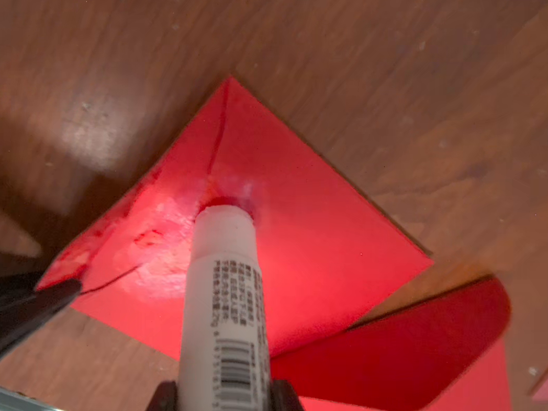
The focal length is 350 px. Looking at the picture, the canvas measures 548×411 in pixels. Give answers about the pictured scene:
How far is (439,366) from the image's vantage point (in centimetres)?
15.5

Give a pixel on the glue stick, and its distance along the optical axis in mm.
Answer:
(225,308), 88 mm

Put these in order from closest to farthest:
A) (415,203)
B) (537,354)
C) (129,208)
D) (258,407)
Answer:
(258,407) < (129,208) < (415,203) < (537,354)

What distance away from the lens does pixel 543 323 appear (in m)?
0.192

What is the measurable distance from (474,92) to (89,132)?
0.428ft

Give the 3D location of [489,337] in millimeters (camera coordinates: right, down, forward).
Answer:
(86, 50, 157)

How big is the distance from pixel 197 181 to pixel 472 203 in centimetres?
11.0

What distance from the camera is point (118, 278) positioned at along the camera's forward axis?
0.138 metres

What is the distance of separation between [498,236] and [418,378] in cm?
6.5

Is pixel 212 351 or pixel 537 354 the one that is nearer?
pixel 212 351

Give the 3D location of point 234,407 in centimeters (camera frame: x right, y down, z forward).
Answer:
(-0.9, 3.9, 7.3)

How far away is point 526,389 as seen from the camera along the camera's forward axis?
0.713ft

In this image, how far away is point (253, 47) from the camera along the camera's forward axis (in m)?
0.109

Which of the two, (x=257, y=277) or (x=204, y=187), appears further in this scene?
(x=204, y=187)

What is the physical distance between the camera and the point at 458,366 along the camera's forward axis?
15.3cm

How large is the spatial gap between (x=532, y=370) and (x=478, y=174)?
5.03 inches

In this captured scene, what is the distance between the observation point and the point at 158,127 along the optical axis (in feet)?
0.371

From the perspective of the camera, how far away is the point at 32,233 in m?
0.121
